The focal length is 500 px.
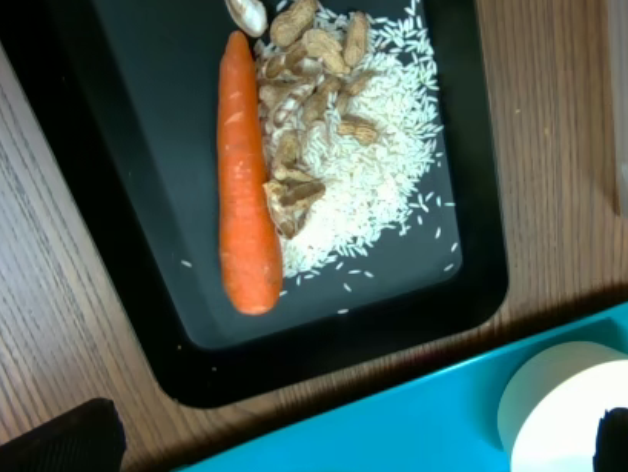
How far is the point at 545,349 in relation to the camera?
315 mm

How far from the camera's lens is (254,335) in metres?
0.29

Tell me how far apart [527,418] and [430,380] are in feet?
0.21

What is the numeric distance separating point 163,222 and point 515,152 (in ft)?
0.65

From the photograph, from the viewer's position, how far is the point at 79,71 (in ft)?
0.79

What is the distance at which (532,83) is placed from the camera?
0.27m

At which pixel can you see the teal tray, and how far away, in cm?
(390, 418), 32.4 cm

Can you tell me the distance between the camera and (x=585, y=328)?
0.32 metres

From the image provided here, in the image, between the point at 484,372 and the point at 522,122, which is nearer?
the point at 522,122

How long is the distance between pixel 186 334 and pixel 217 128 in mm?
118

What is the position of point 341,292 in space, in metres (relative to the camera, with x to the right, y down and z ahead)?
(0.017, 0.033, 0.291)

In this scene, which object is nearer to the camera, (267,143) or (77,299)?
(267,143)

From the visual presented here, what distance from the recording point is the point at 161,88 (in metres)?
0.25

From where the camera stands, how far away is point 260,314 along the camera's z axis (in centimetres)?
26.1

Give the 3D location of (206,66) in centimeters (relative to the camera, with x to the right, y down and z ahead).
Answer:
(-5.0, -8.0, 24.5)

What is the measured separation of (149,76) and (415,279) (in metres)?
0.18

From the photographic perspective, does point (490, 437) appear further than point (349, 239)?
Yes

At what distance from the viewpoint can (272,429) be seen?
0.32 metres
